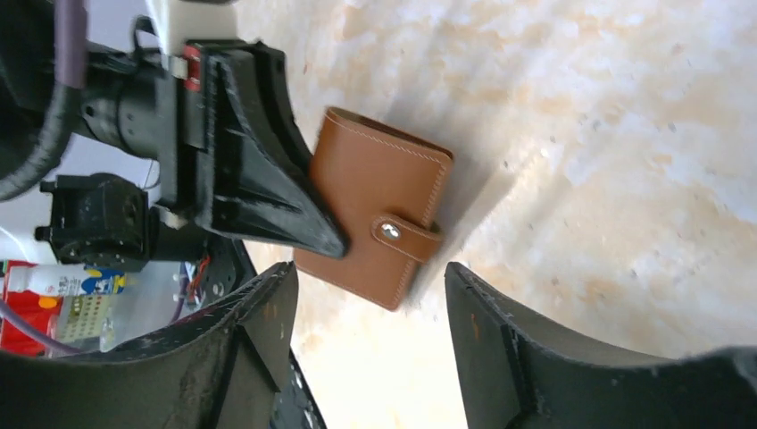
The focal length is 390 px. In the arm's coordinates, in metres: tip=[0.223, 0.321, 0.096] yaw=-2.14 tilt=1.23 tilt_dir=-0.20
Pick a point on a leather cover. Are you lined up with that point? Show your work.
Leather cover: at (379, 170)
Going straight down, the gripper lands at: (480, 278)
Gap right in the image ≈ -0.027 m
Gap up in the image ≈ 0.055 m
Image right, in the arm's axes = (cos(yaw), sin(yaw)) = (cos(-2.14), sin(-2.14)) = (-0.539, -0.842)
Image up, in the arm's axes = (-sin(yaw), cos(yaw)) = (0.842, -0.539)
Move = gap right · image right + gap up · image up = -0.027 · (-0.539, -0.842) + 0.055 · (0.842, -0.539) = (0.061, -0.007) m
New position = tip + move = (0.223, 0.321) + (0.061, -0.007) = (0.284, 0.314) m
Length of the move = √(0.061² + (-0.007)²) = 0.061 m
Lined up (within 0.02 m)? 0.061 ≥ 0.02, so no
